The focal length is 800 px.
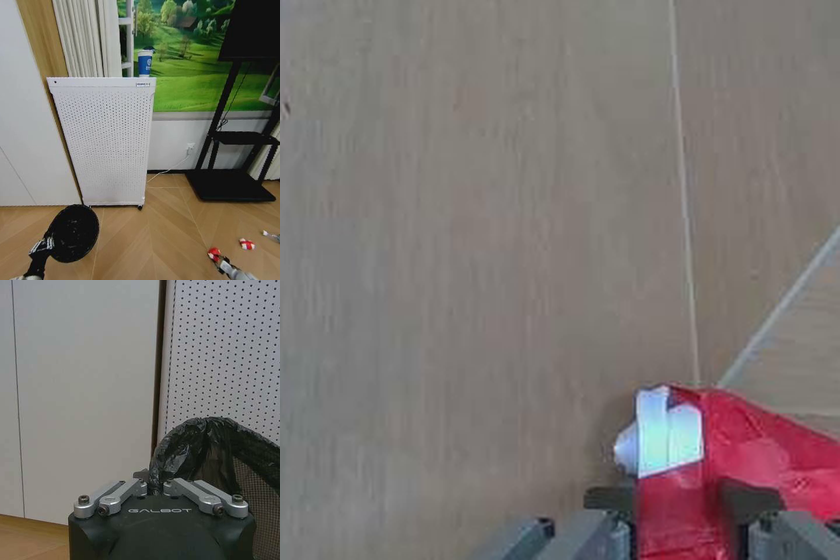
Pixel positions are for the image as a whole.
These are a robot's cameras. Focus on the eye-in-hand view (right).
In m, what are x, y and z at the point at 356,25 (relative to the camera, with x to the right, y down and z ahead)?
(-0.058, -0.073, 0.239)

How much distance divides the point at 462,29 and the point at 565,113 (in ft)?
0.133

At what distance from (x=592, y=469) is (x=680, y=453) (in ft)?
0.118

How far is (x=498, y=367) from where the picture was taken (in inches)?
9.02

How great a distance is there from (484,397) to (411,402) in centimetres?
2.1

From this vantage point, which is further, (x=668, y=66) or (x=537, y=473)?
(x=668, y=66)

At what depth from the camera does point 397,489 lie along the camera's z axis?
0.685ft

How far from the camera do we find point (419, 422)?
216 millimetres

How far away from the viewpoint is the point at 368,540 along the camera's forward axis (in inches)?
7.98

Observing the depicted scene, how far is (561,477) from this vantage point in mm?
228

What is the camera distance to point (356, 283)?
0.718 ft

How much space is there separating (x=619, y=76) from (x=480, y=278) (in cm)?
9.2

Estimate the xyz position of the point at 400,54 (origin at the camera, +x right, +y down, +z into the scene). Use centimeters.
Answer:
(-4.6, -6.6, 24.3)

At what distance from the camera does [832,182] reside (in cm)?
31.1

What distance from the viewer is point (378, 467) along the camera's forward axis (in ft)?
0.684

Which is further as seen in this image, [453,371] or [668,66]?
[668,66]

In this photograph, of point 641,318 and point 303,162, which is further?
point 641,318
